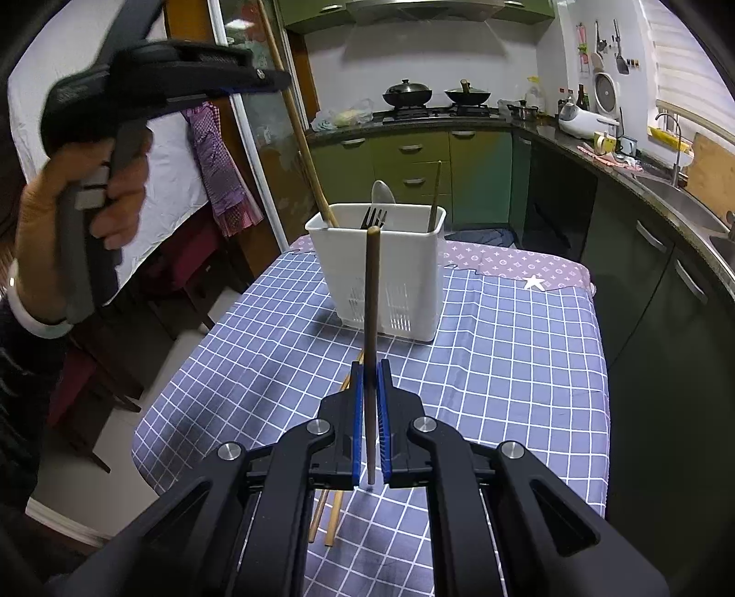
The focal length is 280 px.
| the spot at (490, 198) range from camera | 161 centimetres |
| larger camera distance the spot at (231, 301) or the spot at (402, 149) | the spot at (231, 301) |
| direct distance the spot at (554, 290)–the spot at (472, 307) | 15 centimetres |
| nearer item, the spot at (472, 307) vs the spot at (335, 149) | the spot at (472, 307) |
| more distant of the spot at (387, 219) / the spot at (554, 290) | the spot at (554, 290) |
